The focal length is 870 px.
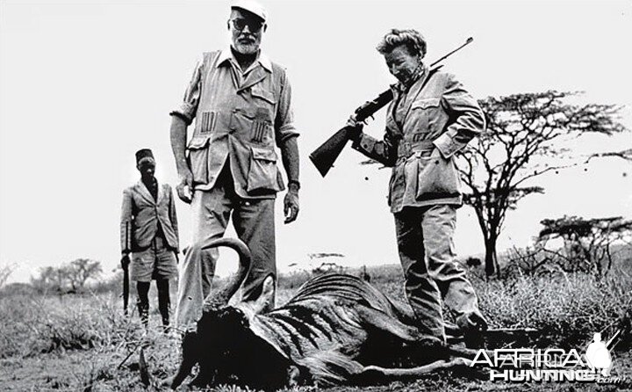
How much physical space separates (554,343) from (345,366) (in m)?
1.95

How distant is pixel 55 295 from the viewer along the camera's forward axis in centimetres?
1725

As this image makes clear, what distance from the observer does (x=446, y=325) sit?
5.01m

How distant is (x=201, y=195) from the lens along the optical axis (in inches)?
197

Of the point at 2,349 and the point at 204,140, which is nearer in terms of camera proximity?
the point at 204,140

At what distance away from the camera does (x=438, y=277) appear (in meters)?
4.85

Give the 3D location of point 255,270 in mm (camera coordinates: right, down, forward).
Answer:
(-352, 435, 5125)

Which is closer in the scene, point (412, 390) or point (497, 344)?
point (412, 390)

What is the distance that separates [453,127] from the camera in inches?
195

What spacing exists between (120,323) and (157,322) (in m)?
0.65

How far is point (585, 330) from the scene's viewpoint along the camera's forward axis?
6145mm

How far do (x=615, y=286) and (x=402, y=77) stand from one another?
266 cm

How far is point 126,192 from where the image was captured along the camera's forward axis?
27.8 feet

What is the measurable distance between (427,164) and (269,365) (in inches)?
57.7

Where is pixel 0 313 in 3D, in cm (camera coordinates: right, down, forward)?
(-416, 155, 1153)

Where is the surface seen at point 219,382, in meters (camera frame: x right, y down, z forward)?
(-0.49, 0.94, 4.42)

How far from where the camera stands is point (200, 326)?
419 cm

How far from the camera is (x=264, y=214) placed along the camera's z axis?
516cm

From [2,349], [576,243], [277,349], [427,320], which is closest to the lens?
[277,349]

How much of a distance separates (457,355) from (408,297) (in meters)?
0.55

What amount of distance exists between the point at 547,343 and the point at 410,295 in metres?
1.22

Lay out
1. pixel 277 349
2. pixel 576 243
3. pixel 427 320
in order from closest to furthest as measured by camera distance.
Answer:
1. pixel 277 349
2. pixel 427 320
3. pixel 576 243
